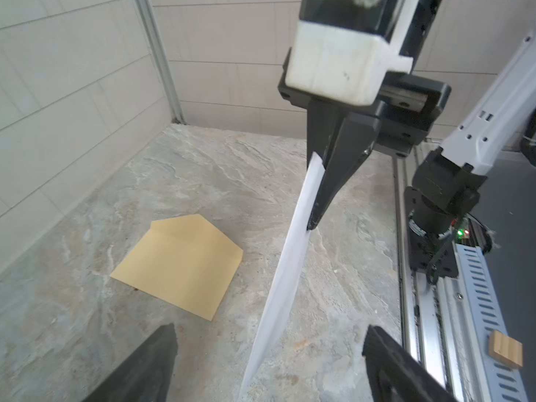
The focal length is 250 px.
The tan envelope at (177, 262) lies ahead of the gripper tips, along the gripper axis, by 31 centimeters.
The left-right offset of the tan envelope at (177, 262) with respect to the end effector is 17 centimeters left.
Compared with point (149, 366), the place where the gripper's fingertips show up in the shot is higher.
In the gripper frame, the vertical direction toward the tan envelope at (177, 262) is down.
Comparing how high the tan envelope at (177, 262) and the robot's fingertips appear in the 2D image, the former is higher.
